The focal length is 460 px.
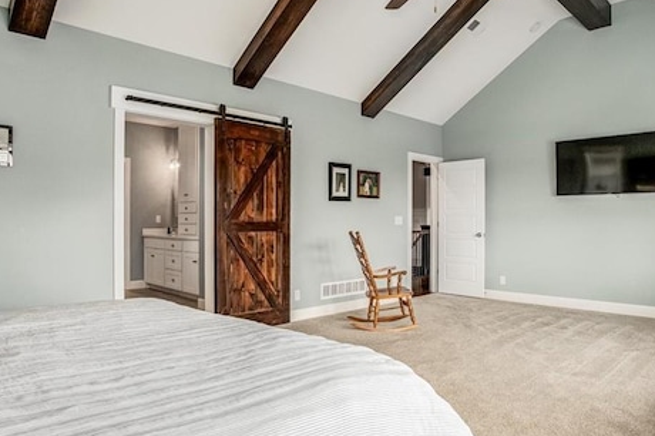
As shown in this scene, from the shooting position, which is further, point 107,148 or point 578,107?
point 578,107

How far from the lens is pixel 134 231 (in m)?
7.58

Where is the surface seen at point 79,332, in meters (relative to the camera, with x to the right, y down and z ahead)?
(-0.91, 0.42, 1.65)

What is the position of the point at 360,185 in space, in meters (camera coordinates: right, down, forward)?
(0.42, -0.42, 6.01)

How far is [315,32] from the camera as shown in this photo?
4.67 meters

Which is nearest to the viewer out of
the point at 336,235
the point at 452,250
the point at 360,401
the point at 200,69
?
the point at 360,401

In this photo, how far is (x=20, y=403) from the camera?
98 centimetres

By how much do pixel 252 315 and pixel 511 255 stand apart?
3.92m

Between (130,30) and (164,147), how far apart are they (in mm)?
4274

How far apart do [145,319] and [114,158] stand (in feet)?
7.76

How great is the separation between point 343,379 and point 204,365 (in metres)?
0.40

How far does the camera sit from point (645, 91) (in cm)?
559

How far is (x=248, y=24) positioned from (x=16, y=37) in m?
1.89

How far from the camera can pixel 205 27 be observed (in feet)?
13.4

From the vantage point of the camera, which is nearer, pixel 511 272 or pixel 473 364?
pixel 473 364

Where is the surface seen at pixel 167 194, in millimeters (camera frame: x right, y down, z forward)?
(-2817, -412, 7953)

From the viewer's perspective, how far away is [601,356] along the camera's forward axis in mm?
3881

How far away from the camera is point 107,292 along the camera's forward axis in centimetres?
372

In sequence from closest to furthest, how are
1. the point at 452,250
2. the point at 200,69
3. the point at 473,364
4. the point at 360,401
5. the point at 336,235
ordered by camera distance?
the point at 360,401
the point at 473,364
the point at 200,69
the point at 336,235
the point at 452,250

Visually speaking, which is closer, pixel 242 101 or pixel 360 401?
pixel 360 401

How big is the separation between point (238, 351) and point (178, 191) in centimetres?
585

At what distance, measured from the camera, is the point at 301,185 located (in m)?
5.31

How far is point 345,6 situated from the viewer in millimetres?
4533
